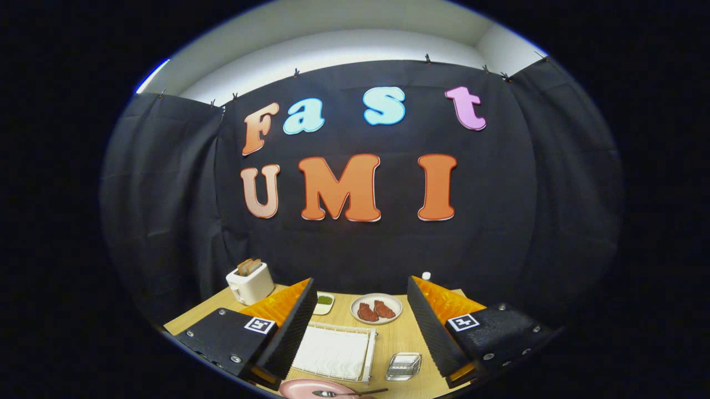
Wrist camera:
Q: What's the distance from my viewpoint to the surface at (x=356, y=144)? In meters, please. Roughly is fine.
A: 0.70 m
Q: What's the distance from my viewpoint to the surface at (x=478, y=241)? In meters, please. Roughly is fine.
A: 0.64 m
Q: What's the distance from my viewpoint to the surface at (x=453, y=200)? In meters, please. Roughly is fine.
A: 0.65 m
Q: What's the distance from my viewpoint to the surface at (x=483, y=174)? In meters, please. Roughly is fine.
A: 0.61 m
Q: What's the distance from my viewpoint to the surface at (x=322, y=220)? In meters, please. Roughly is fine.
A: 0.76 m
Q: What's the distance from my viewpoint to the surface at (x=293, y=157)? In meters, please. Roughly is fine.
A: 0.76 m
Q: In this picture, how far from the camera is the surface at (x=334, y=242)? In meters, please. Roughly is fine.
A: 0.76 m
